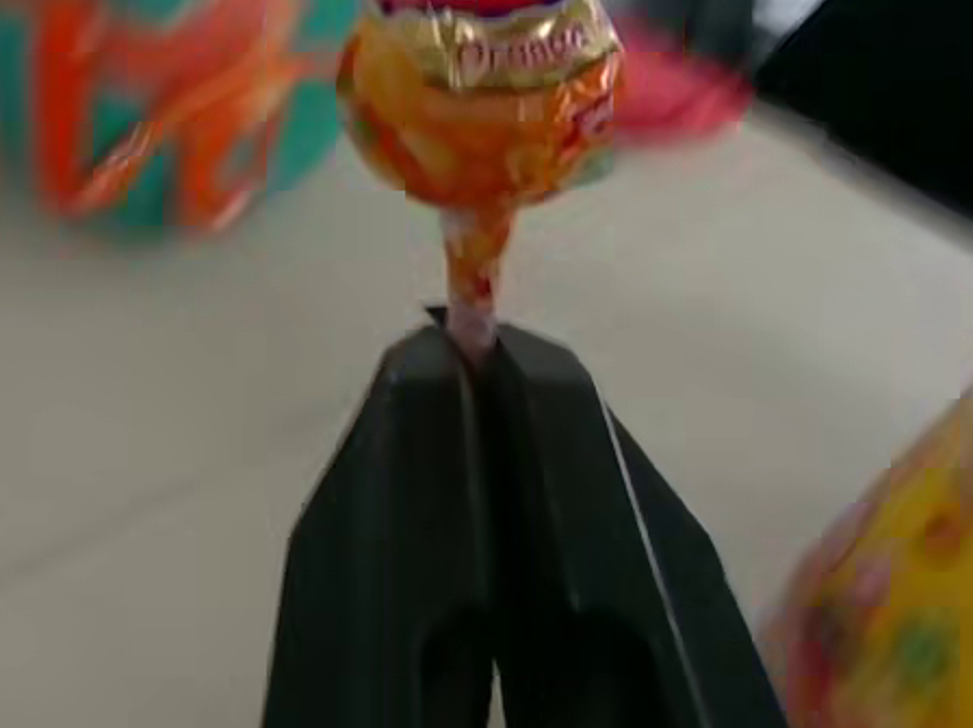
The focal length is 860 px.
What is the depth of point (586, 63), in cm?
8.7
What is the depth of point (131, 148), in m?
0.383
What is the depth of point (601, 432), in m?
0.072
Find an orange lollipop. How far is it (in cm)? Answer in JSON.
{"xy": [482, 68], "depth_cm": 8.4}
